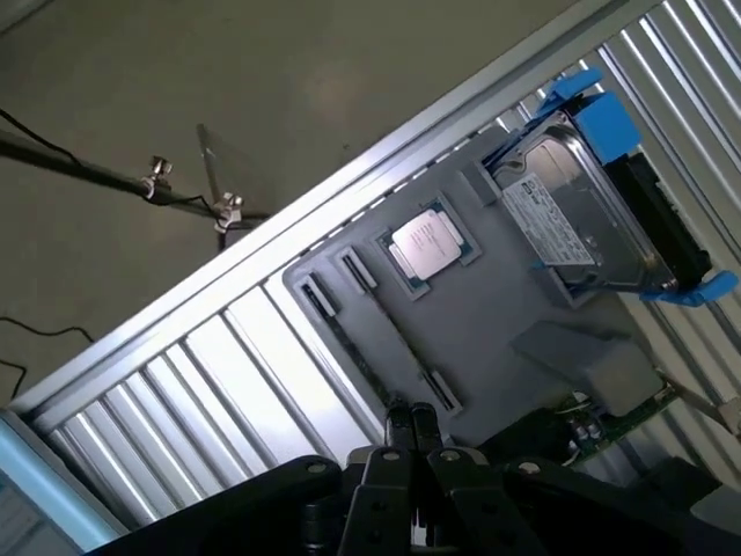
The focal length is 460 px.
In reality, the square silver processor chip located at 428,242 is 50 mm wide.
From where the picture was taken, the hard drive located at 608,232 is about 218 mm away.
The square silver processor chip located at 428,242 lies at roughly 334 mm from the camera.
